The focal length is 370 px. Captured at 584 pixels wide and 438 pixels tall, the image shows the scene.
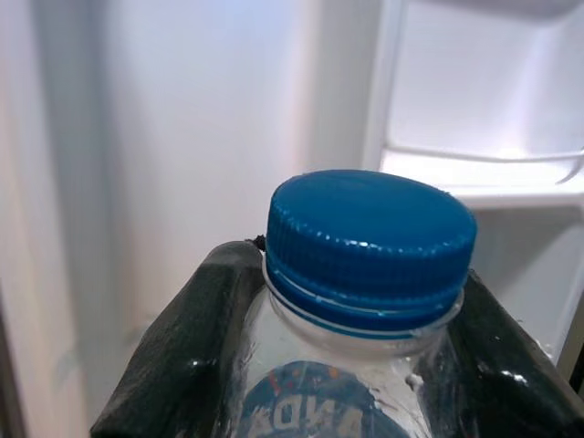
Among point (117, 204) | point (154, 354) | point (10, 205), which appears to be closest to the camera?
point (154, 354)

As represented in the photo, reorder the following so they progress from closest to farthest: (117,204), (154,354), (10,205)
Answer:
(154,354) < (10,205) < (117,204)

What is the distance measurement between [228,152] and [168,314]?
5.56 inches

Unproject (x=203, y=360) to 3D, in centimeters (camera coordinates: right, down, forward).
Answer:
(-1.4, 2.2, 5.9)

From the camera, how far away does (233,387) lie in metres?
0.07

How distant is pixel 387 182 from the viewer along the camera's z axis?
7.2cm

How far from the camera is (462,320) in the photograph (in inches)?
2.50

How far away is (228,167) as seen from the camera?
19.9cm

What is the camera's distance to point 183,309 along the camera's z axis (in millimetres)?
65

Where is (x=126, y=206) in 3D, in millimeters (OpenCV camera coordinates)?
(-85, -7, 188)

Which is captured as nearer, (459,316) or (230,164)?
(459,316)

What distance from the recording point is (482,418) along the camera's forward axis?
0.06m

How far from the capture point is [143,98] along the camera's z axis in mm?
170

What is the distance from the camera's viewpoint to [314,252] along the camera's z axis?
0.06 m

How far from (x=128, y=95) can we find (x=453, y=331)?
165 mm

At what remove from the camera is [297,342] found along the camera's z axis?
0.211 feet

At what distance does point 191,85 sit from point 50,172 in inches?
2.82

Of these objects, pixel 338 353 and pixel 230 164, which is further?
pixel 230 164

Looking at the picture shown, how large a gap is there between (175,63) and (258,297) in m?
0.14

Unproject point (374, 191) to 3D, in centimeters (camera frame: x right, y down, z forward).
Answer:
(1.4, -0.5, 6.7)

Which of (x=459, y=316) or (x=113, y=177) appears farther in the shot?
(x=113, y=177)

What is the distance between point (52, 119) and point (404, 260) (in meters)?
0.15

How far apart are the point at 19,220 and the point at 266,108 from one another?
12.1 centimetres
